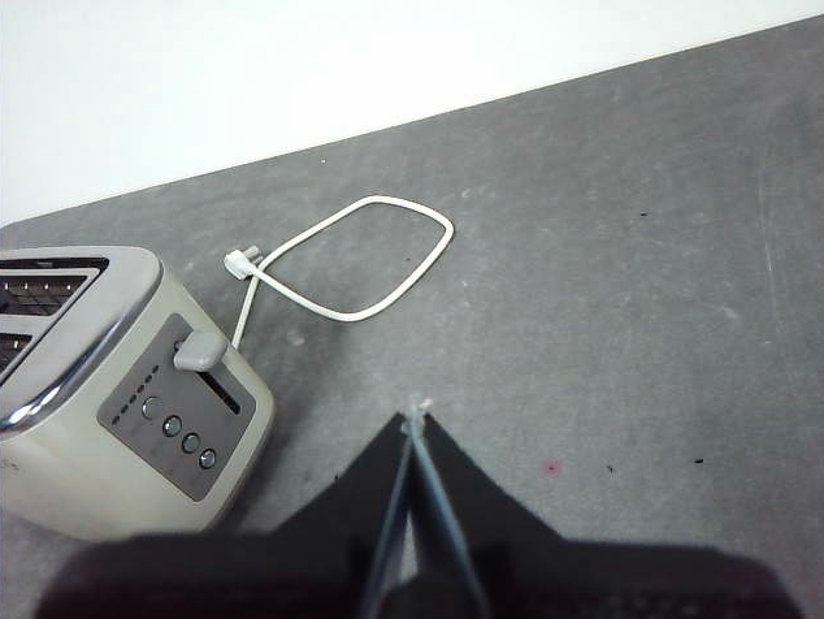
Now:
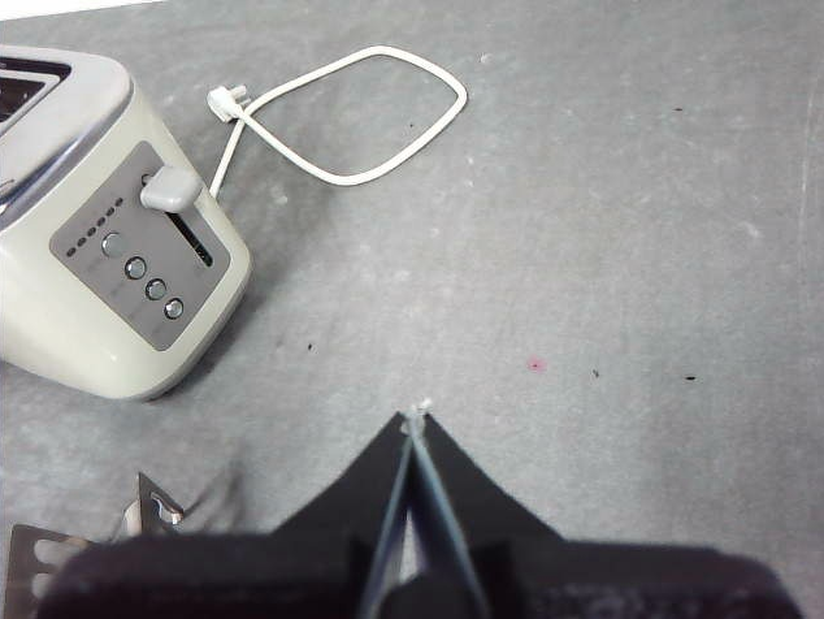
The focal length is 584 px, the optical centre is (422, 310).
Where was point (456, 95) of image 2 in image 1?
[444, 228]
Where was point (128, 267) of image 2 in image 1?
[165, 426]
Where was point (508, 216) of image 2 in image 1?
[505, 329]
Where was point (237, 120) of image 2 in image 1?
[251, 276]
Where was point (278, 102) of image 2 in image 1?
[287, 255]
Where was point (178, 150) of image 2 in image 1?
[204, 315]
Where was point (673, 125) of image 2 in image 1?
[641, 229]
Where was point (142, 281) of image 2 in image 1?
[178, 437]
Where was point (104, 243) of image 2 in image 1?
[144, 408]
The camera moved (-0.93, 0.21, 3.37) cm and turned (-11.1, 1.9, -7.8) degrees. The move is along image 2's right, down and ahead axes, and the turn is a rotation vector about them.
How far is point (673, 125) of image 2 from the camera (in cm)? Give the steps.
Match in image 1: (641, 229)
Lens distortion: small
Without the rotation = (641, 229) rotated by (11.1, -1.9, 7.8) degrees = (645, 142)
Shift in x = 645 - 673 = -28 px
Pixels from centre = 645 - 422 = 223 px
Depth = (focal length * move right - pixels from centre * move ahead) / shift = (584 * (-0.93) - 223 * 3.37) / (-28) = (-543.12 - 751.51) / (-28) = -1294.63 / (-28) = 46.2 cm
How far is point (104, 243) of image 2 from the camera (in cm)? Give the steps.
Match in image 1: (144, 408)
Lens distortion: small
Without the rotation = (144, 408) rotated by (11.1, -1.9, 7.8) degrees = (119, 255)
Shift in x = 119 - 104 = 15 px
Pixels from centre = 119 - 422 = -303 px
Depth = (focal length * move right - pixels from centre * move ahead) / shift = (584 * (-0.93) - (-303) * 3.37) / 15 = (-543.12 - (-1021.11)) / 15 = 477.99 / 15 = 31.9 cm
